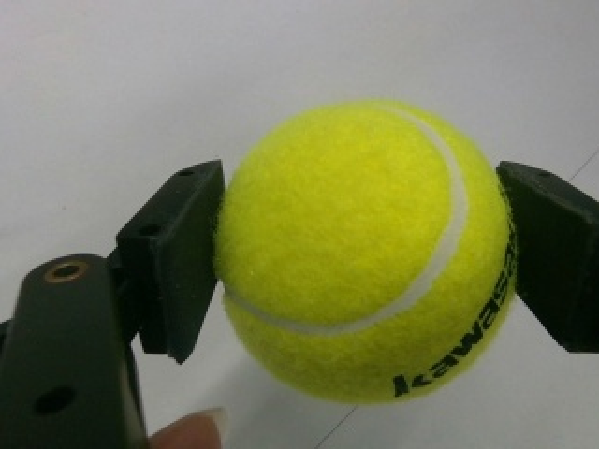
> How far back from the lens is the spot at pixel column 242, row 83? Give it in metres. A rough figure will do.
Approximately 0.23 m
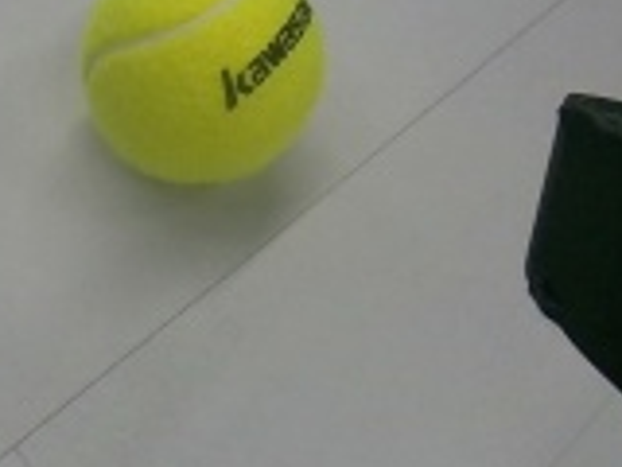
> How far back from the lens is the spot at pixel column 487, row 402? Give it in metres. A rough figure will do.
Approximately 0.24 m
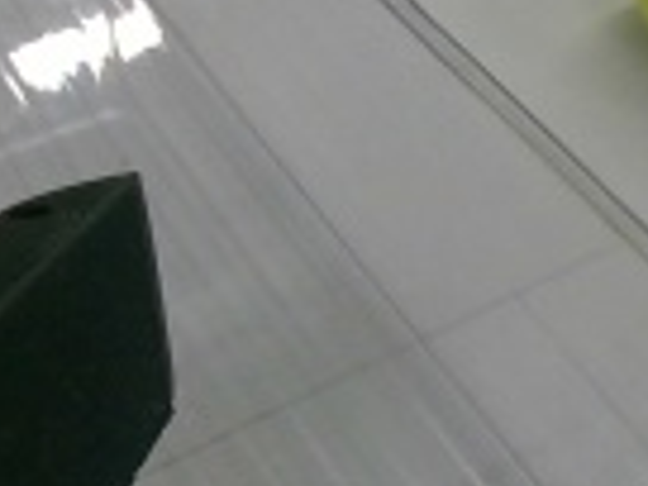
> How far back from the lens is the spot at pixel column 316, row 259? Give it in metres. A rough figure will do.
Approximately 0.22 m
